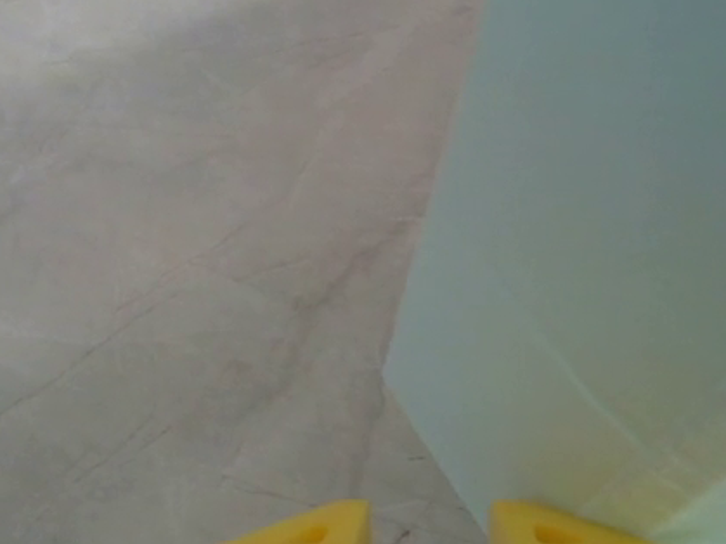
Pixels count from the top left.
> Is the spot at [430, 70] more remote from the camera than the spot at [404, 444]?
Yes.
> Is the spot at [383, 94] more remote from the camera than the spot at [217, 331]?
Yes.
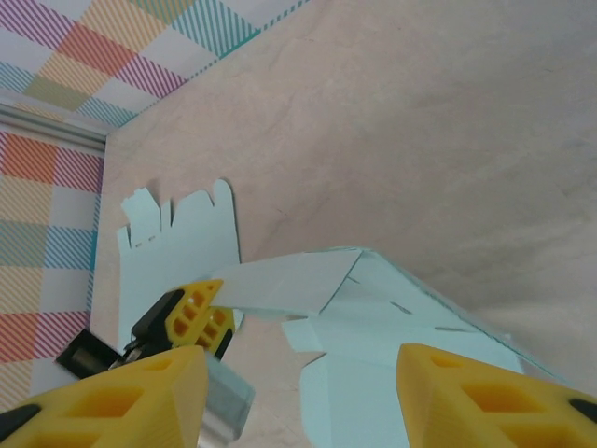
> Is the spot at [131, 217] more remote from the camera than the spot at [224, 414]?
Yes.
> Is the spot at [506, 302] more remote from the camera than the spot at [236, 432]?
Yes.
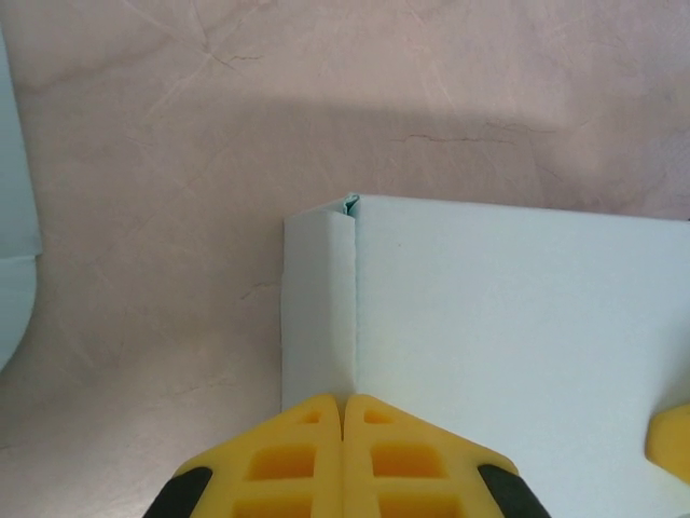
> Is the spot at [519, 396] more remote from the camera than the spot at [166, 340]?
Yes.
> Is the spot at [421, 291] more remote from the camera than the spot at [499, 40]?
No.
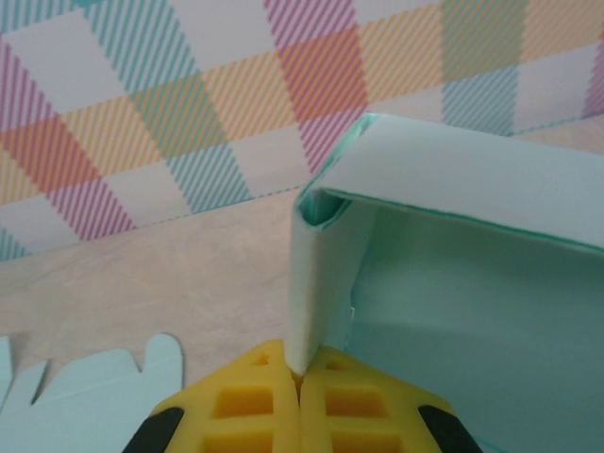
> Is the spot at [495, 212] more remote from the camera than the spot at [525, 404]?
No.
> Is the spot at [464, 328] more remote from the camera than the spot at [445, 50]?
No.
